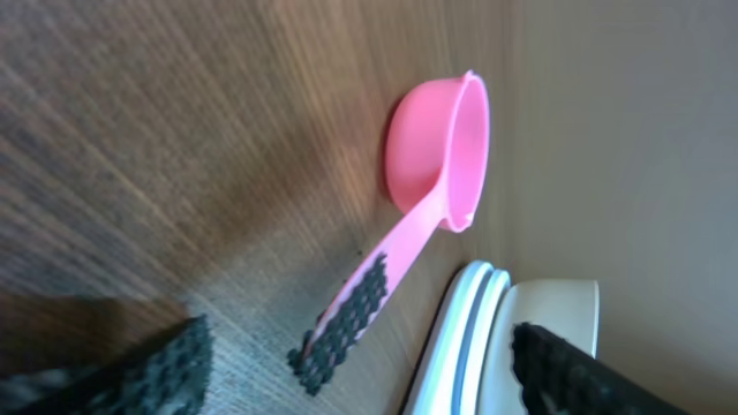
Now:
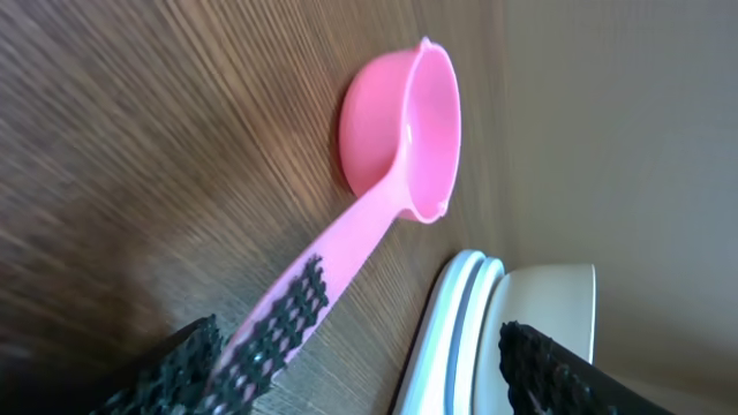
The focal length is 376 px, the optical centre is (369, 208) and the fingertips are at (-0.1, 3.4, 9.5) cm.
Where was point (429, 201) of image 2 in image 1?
[459, 212]
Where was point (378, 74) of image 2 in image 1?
[425, 100]
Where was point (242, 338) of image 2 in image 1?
[331, 315]
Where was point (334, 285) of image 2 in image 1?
[392, 279]
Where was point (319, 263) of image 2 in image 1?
[384, 259]
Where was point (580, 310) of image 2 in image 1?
[583, 324]
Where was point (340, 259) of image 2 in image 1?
[397, 258]
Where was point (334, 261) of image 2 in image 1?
[393, 259]
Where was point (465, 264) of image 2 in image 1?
[475, 275]
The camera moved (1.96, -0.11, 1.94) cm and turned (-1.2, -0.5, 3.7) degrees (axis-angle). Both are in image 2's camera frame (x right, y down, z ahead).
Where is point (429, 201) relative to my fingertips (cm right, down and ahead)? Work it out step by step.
Same point in image 1: (459, 212)
Lens distortion: small
Without the rotation = (459, 212) rotated by (1.2, 0.5, -3.7) degrees = (462, 198)
Parallax in x = 462 − 429 = 33 px
Pixels from centre = 462 − 369 = 93 px
Depth = (focal length × move right − pixels from centre × move ahead) / parallax = (376 × 1.96 − 93 × 1.94) / 33 = (736.96 − 180.42) / 33 = 556.54 / 33 = 16.9 cm
Right of the camera = (x − centre x) × depth / focal length = (429 − 369) × 16.9 / 376 = 2.7 cm
Down from the camera = (y − centre y) × depth / focal length = (201 − 208) × 16.9 / 376 = -0.3 cm
From the fingertips = (right, down, depth) − fingertips = (2.7, -0.3, 16.9) − (-0.1, 3.4, 9.5) = (2.8, -3.7, 7.4) cm
Between the fingers? no
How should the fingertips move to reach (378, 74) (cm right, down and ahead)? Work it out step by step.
Same point in image 1: (425, 100)
Lens distortion: small
Without the rotation = (425, 100) rotated by (1.2, 0.5, -3.7) degrees = (421, 88)
Parallax in x = 421 − 378 = 43 px
Pixels from centre = 421 − 369 = 52 px
Depth = (focal length × move right − pixels from centre × move ahead) / parallax = (376 × 1.96 − 52 × 1.94) / 43 = (736.96 − 100.88) / 43 = 636.08 / 43 = 14.8 cm
Right of the camera = (x − centre x) × depth / focal length = (378 − 369) × 14.8 / 376 = 0.4 cm
Down from the camera = (y − centre y) × depth / focal length = (74 − 208) × 14.8 / 376 = -5.3 cm
From the fingertips = (right, down, depth) − fingertips = (0.4, -5.3, 14.8) − (-0.1, 3.4, 9.5) = (0.5, -8.7, 5.3) cm
Between the fingers? no
